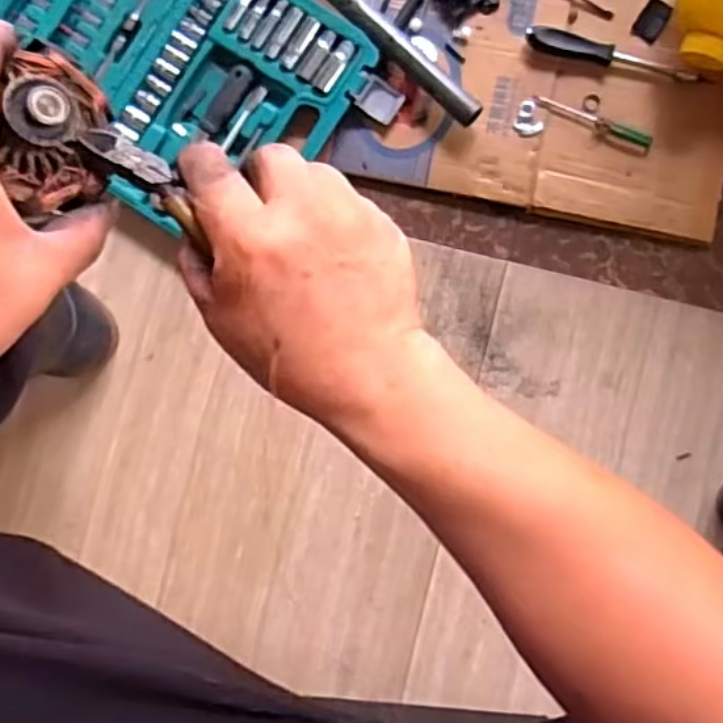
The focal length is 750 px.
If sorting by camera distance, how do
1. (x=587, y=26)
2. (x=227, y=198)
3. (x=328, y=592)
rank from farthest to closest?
(x=328, y=592), (x=587, y=26), (x=227, y=198)

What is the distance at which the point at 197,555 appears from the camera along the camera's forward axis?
762 mm

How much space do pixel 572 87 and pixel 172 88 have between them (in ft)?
1.232

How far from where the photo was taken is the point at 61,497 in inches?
30.30

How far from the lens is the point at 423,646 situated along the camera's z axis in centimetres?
74.5

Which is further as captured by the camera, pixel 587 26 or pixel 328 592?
pixel 328 592

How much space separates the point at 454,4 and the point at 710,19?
0.756 ft

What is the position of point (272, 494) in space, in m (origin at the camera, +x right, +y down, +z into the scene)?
(-0.083, 0.124, 0.752)

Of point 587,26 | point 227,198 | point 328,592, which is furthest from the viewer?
point 328,592

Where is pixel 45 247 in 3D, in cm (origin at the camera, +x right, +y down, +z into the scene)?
(-11.9, -4.4, 29.8)

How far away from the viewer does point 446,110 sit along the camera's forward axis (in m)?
0.662

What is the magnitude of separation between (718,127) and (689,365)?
0.723ft

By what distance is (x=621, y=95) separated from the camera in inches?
25.72

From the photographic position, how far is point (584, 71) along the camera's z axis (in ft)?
2.157

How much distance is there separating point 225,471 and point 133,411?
107 mm

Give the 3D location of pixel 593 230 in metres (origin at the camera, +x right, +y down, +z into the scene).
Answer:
(0.218, -0.122, 0.680)

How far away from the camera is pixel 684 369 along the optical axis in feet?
2.235

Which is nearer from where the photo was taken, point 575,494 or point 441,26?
point 575,494

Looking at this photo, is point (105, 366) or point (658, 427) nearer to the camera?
point (658, 427)

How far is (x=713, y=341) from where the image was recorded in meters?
0.674

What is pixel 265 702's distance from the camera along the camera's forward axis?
40.5 cm

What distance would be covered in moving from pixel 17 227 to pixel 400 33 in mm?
477

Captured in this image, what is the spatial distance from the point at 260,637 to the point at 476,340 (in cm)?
34.4
